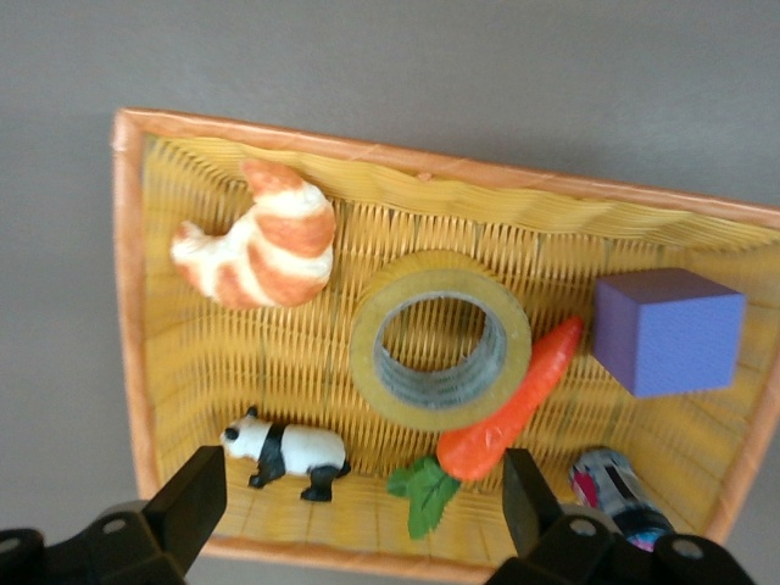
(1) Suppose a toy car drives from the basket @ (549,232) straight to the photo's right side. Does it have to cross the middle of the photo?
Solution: no
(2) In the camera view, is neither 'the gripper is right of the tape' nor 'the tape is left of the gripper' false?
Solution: no
